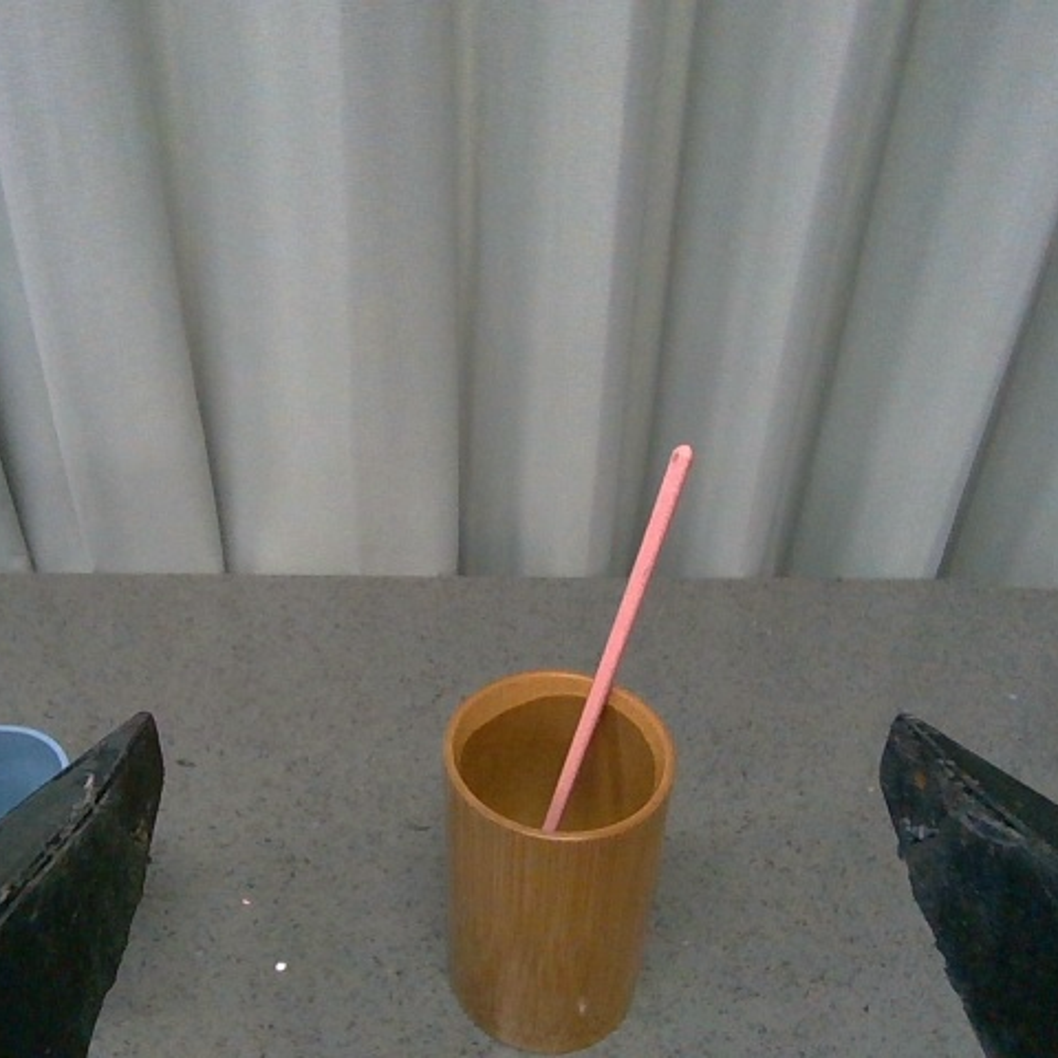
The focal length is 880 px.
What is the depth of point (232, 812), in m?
0.449
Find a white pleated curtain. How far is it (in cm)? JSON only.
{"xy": [391, 265], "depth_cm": 52.0}
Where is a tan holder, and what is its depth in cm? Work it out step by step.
Position in the image: (563, 871)
Edge pixels: (450, 861), (657, 861)
Size in the image = 657 − 450 = 207 px
Physical size ≈ 7.1 cm
Depth = focal length × physical size ÷ size in the image = 880 × 7.1 ÷ 207 = 30.2 cm
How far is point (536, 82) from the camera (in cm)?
49.5
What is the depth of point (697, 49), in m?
0.500
